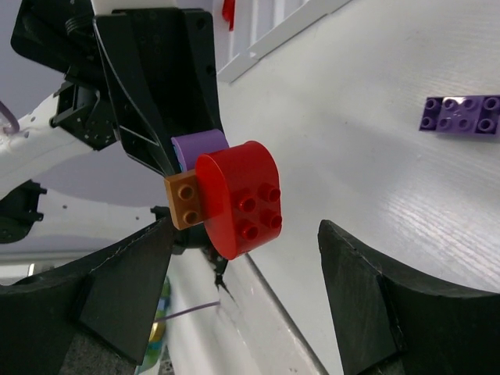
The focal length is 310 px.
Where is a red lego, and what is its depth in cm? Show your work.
Position in the image: (238, 179)
Opposite edges: (231, 148), (251, 249)
Apparent size = sqrt((251 - 231)^2 + (249 - 148)^2) = 103 px
Physical size: about 5.2 cm
Distance = focal length * physical size / apparent size = 310 * 5.2 / 103 = 15.7 cm
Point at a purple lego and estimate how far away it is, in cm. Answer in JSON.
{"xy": [450, 115], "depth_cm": 25.8}
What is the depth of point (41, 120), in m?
0.332
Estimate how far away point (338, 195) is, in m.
0.384
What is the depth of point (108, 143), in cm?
34.3
